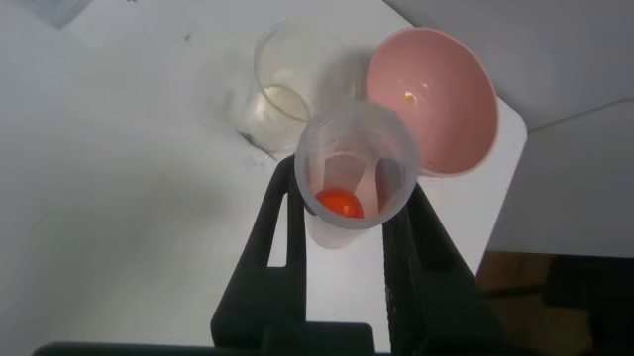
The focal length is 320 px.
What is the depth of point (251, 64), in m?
0.329
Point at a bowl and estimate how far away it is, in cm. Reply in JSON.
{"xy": [428, 80], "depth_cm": 35.9}
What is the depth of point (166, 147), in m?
0.291
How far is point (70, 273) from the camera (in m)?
0.254
